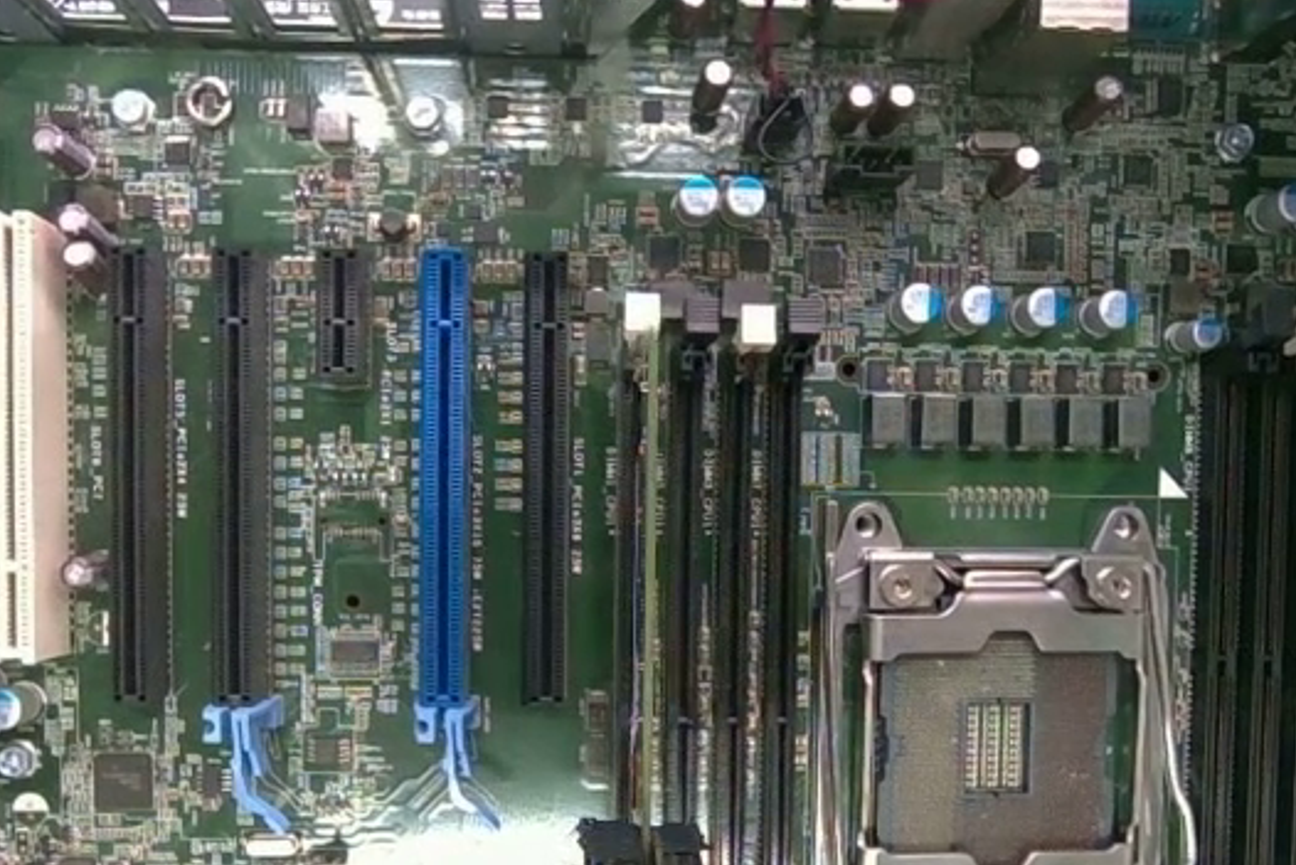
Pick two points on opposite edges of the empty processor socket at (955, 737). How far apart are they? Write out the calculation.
Physical span ≈ 7.4 cm
Edges: (826, 734), (1164, 744)
Span in the image = √((1164 - 826)² + (744 - 734)²) = 338 px
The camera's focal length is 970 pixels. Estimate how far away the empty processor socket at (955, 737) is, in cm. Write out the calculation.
Distance from the camera = focal length × physical span / span in the image = 970 × 7.4 / 338 = 21.2 cm
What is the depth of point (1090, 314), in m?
0.201
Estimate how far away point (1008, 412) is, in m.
0.202
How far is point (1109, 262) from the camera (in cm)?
20.6
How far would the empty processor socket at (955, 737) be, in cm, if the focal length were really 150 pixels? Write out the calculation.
Distance from the camera = focal length × physical span / span in the image = 150 × 7.4 / 338 = 3.3 cm
